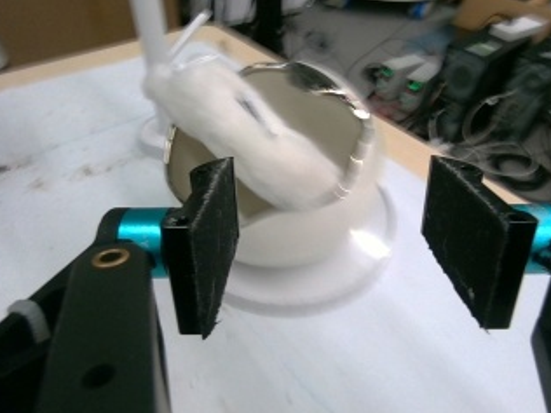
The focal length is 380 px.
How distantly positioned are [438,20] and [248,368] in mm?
2874

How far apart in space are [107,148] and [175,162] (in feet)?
0.505

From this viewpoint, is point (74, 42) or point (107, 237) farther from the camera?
point (74, 42)

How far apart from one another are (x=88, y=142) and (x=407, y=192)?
0.298m

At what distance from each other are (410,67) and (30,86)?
1587mm

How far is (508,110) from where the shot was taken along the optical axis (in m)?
1.422

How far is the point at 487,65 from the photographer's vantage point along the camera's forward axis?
126.0 cm

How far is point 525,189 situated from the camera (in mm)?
1294

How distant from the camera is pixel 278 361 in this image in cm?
22.2

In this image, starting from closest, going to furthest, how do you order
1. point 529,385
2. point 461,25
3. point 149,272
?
point 149,272 → point 529,385 → point 461,25

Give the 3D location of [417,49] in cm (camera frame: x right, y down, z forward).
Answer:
(82.7, -91.3, 214.3)

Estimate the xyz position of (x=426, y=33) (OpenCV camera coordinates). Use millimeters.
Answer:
(951, -1088, 2317)

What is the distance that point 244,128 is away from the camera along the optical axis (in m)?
0.173

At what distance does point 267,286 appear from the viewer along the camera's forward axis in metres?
0.242

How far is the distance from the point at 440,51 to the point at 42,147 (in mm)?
2273

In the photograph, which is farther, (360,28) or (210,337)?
(360,28)

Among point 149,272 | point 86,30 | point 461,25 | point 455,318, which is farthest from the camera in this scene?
point 461,25

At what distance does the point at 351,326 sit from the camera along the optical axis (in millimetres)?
237

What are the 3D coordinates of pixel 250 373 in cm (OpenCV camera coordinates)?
(-1.4, 9.5, 21.7)

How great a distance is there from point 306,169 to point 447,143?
1.475 meters

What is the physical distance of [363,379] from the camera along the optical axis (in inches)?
8.43

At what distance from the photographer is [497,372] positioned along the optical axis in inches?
8.50

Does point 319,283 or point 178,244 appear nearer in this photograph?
point 178,244
